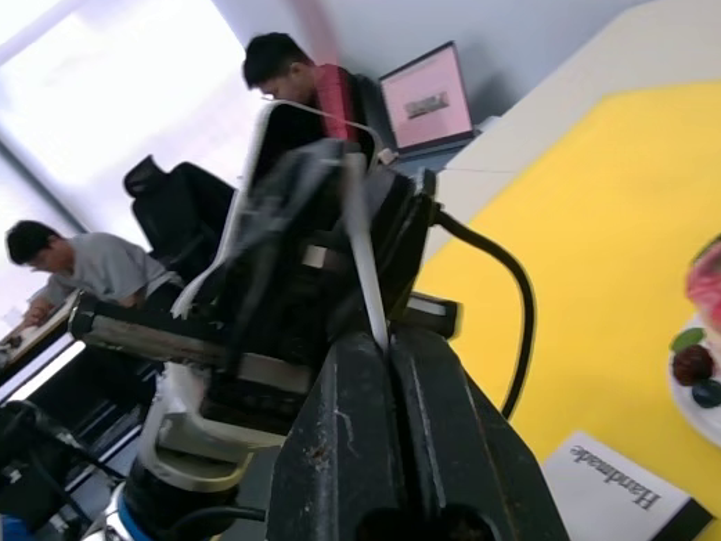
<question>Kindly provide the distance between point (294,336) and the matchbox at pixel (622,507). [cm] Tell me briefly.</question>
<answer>Somewhere around 18.0cm.</answer>
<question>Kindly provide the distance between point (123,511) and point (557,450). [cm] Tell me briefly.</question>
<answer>Somewhere around 23.4cm.</answer>
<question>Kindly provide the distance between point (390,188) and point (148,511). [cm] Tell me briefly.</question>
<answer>Somewhere around 23.5cm.</answer>
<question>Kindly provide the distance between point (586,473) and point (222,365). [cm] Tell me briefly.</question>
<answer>Somewhere around 19.6cm.</answer>
